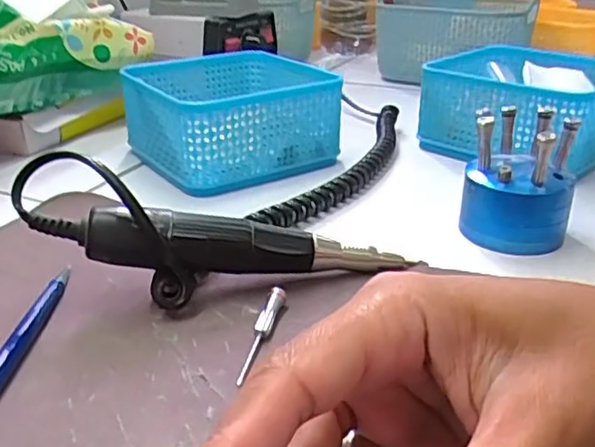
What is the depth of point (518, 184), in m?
0.332
